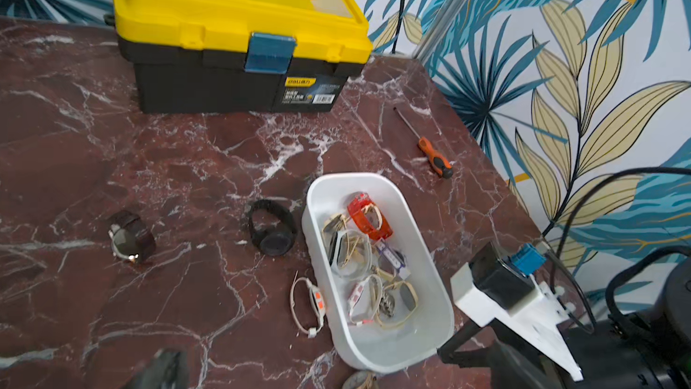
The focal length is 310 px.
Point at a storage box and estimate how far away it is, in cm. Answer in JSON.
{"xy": [241, 30], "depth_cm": 40.4}
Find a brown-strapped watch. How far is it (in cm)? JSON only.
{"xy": [359, 385], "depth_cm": 37.0}
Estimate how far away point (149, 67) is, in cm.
39.8
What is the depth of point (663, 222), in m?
0.57
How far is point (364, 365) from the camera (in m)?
0.34
